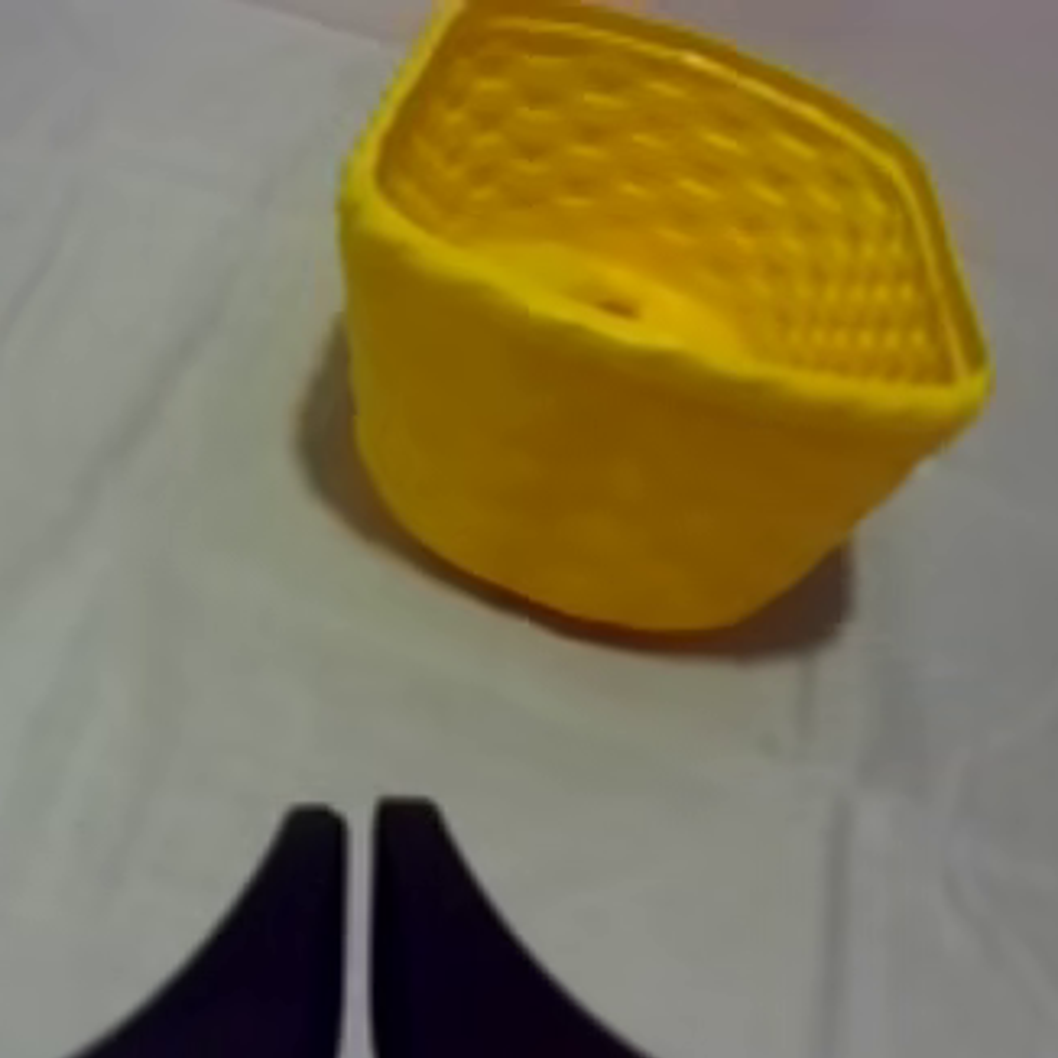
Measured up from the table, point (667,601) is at 0.020 m.
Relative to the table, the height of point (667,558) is 0.038 m.
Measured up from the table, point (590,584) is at 0.020 m.
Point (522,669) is 0.000 m above the table.
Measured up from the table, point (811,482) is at 0.078 m.
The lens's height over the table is 0.257 m.
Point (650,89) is 0.080 m above the table.
